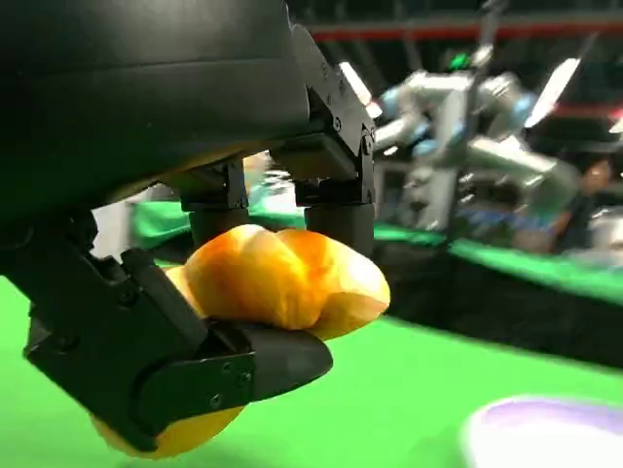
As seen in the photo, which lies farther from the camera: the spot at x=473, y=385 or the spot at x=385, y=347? spot at x=385, y=347
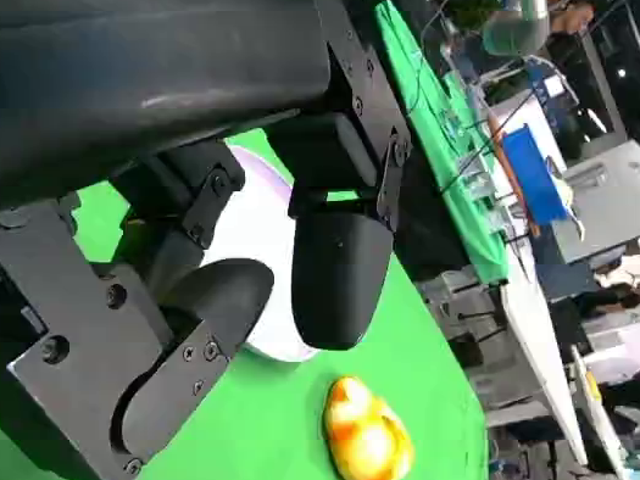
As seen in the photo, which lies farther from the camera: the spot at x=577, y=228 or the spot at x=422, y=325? spot at x=577, y=228
